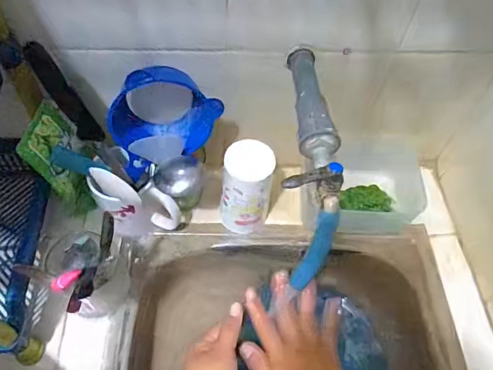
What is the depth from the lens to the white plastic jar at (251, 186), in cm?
55.8
